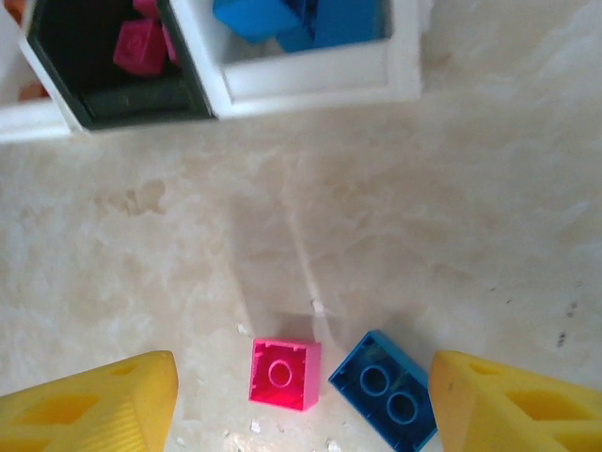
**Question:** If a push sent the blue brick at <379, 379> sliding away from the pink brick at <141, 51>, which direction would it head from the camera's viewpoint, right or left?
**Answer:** right

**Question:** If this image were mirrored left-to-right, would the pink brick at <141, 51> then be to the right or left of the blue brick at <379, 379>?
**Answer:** right

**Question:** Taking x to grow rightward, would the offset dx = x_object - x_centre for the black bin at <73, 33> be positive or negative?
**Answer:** negative

